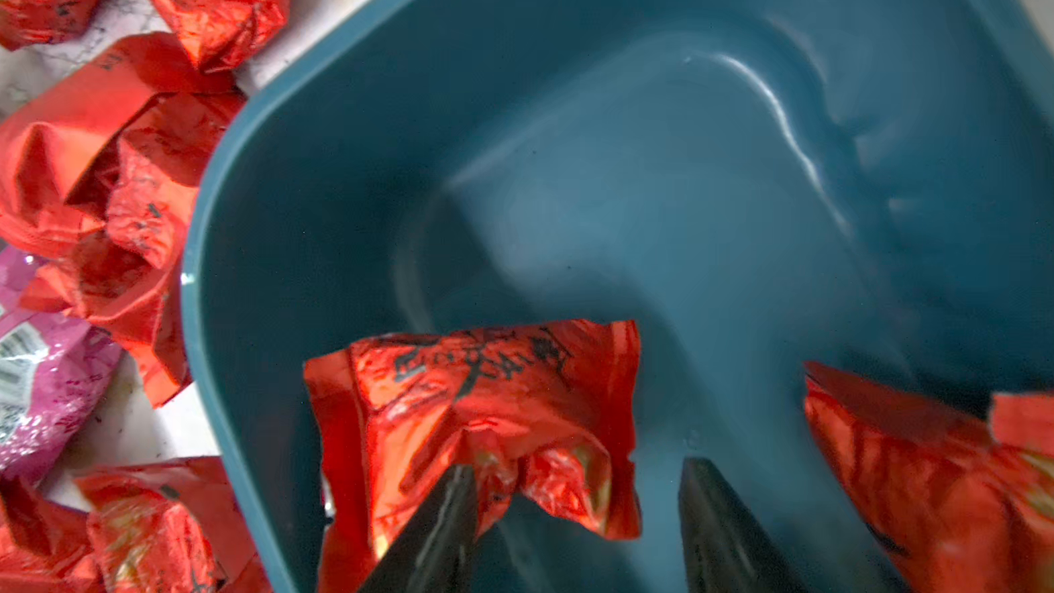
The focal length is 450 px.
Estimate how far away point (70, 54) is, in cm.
19.3
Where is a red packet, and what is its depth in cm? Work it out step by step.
Location: (487, 414)
Endpoints: (327, 480), (630, 455)
Size in the image = √((630 − 327)² + (480 − 455)²) = 304 px
Actual size ≈ 7.2 cm
Depth = focal length × actual size / size in the image = 450 × 7.2 / 304 = 10.7 cm
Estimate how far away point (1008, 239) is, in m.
0.084
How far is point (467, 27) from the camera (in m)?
0.102
